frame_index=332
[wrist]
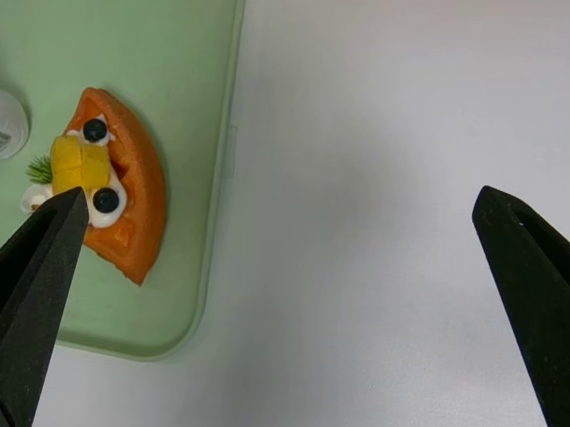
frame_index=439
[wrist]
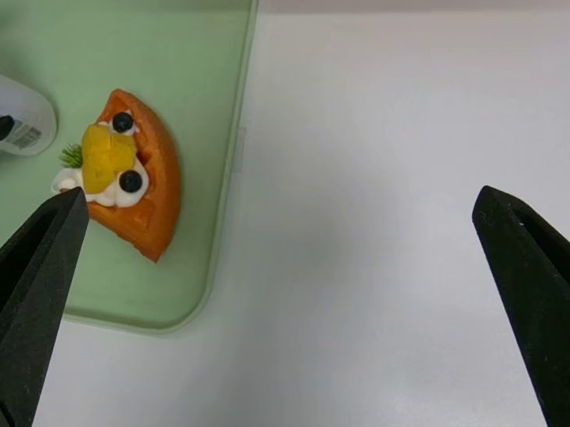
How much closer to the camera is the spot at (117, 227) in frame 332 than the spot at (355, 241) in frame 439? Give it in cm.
5.1 cm.
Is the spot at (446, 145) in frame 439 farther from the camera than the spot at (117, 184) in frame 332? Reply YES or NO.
YES.
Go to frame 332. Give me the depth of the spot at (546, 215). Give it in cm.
26.6 cm.
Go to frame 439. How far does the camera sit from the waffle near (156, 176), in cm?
29.9 cm.
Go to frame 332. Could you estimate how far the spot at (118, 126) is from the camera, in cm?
26.8 cm.
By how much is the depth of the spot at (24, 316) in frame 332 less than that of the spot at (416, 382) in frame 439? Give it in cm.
20.8 cm.
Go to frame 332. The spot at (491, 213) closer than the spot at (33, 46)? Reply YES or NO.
YES.
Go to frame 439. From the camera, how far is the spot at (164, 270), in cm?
32.2 cm.
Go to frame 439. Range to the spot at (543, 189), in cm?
30.5 cm.
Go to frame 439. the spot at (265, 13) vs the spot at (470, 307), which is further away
The spot at (265, 13).
